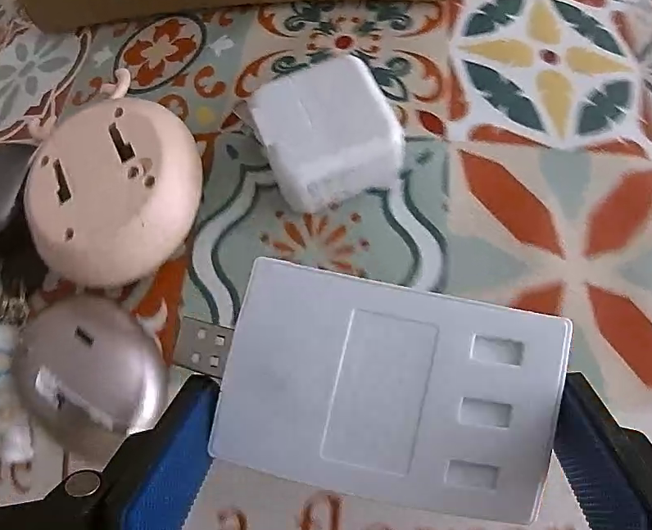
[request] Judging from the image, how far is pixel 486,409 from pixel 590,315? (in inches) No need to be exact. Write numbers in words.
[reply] three inches
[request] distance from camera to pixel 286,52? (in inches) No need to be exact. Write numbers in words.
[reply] eight inches
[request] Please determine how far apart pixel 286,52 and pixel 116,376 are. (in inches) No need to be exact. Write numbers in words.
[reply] six inches
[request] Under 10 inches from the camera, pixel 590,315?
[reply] yes
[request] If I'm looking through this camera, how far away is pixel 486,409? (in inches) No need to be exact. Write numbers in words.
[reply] four inches
